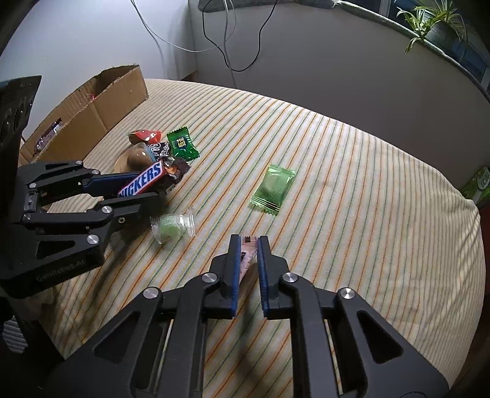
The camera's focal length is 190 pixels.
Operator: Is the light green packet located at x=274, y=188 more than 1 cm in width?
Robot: Yes
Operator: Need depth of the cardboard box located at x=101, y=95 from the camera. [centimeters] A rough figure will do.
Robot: 17
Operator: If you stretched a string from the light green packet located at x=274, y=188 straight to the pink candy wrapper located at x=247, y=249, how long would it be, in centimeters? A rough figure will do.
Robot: 6
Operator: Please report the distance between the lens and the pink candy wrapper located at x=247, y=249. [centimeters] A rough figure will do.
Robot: 13
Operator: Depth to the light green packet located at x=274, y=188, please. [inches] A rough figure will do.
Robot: 6
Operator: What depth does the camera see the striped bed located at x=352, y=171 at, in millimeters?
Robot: 170
